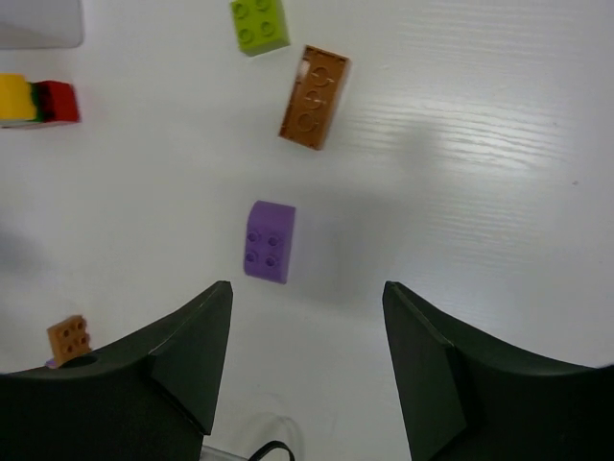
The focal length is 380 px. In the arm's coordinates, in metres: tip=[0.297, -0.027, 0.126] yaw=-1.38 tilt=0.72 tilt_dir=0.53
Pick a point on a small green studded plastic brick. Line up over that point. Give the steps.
Small green studded plastic brick: at (259, 18)
Where the gripper would land: (360, 230)
Error right in the picture ≈ -0.067 m
Error up in the picture ≈ 0.143 m
Picture right, in the arm's axes = (cos(yaw), sin(yaw)) = (cos(-1.38), sin(-1.38)) = (0.190, -0.982)
Picture up, in the arm's axes = (-sin(yaw), cos(yaw)) = (0.982, 0.190)
Move = error right × picture right + error up × picture up = -0.067 × (0.190, -0.982) + 0.143 × (0.982, 0.190) = (0.128, 0.093) m
Target = tip + move = (0.297, -0.027) + (0.128, 0.093) = (0.425, 0.066) m
Distance to move = √(0.128² + 0.093²) = 0.158 m
Already lined up (within 0.02 m)? 0.158 ≥ 0.02, so no
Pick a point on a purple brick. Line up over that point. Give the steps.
Purple brick: at (271, 220)
Where the gripper would land: (360, 230)
Error right in the picture ≈ -0.064 m
Error up in the picture ≈ 0.007 m
Picture right, in the arm's axes = (cos(yaw), sin(yaw)) = (cos(-1.38), sin(-1.38)) = (0.190, -0.982)
Picture up, in the arm's axes = (-sin(yaw), cos(yaw)) = (0.982, 0.190)
Move = error right × picture right + error up × picture up = -0.064 × (0.190, -0.982) + 0.007 × (0.982, 0.190) = (-0.005, 0.064) m
Target = tip + move = (0.297, -0.027) + (-0.005, 0.064) = (0.292, 0.037) m
Distance to move = √((-0.005)² + 0.064²) = 0.064 m
Already lined up (within 0.02 m)? 0.064 ≥ 0.02, so no
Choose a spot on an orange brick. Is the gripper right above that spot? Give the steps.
Orange brick: at (322, 69)
Where the gripper would land: (360, 230)
Error right in the picture ≈ -0.026 m
Error up in the picture ≈ 0.112 m
Picture right, in the arm's axes = (cos(yaw), sin(yaw)) = (cos(-1.38), sin(-1.38)) = (0.190, -0.982)
Picture up, in the arm's axes = (-sin(yaw), cos(yaw)) = (0.982, 0.190)
Move = error right × picture right + error up × picture up = -0.026 × (0.190, -0.982) + 0.112 × (0.982, 0.190) = (0.105, 0.047) m
Target = tip + move = (0.297, -0.027) + (0.105, 0.047) = (0.402, 0.020) m
Distance to move = √(0.105² + 0.047²) = 0.115 m
Lined up (within 0.02 m)? 0.115 ≥ 0.02, so no
